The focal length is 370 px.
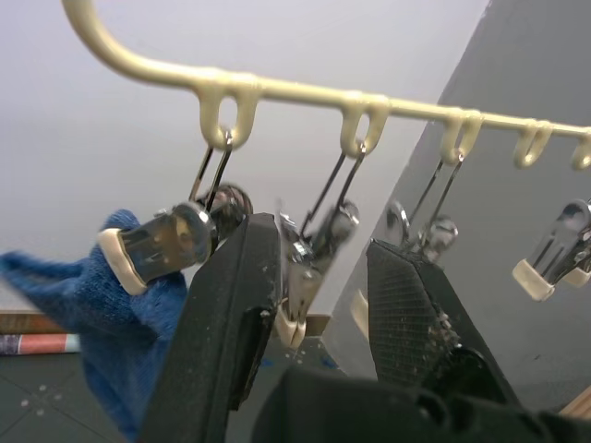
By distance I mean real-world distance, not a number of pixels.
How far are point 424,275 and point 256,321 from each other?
1.44 inches

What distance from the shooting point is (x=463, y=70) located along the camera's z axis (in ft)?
2.971

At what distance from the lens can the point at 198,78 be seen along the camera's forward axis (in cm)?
10.2

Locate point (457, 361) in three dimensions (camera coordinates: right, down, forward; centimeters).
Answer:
(2.8, 2.4, 6.2)

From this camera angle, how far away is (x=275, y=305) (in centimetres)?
6.9

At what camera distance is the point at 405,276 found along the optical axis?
0.264 feet

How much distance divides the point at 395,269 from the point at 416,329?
1.7 cm

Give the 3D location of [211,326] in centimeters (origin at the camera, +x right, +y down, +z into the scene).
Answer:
(-1.4, 1.8, 6.0)

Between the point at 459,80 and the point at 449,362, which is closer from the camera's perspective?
the point at 449,362

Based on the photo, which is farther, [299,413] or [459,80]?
[459,80]

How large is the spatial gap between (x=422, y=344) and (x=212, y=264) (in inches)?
1.73

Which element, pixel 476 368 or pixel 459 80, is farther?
pixel 459 80

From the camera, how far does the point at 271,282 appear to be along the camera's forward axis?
72 millimetres

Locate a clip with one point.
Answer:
[305, 268]

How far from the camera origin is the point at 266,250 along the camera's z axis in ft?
0.261

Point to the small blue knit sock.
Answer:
(111, 324)

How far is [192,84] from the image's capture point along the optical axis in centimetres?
10.2

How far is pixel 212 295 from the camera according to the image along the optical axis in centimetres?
6.6
